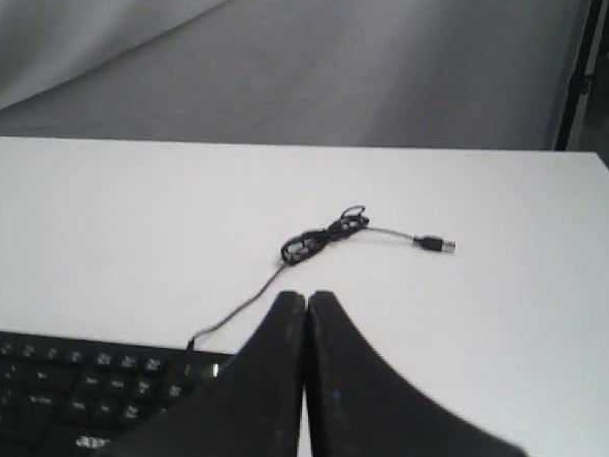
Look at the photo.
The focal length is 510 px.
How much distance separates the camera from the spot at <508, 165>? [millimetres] Approximately 632mm.
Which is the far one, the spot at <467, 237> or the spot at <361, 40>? The spot at <361, 40>.
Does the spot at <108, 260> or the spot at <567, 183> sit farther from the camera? The spot at <567, 183>.
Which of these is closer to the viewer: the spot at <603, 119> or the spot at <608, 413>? The spot at <608, 413>.
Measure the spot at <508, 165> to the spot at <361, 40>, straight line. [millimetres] Approximately 484mm.
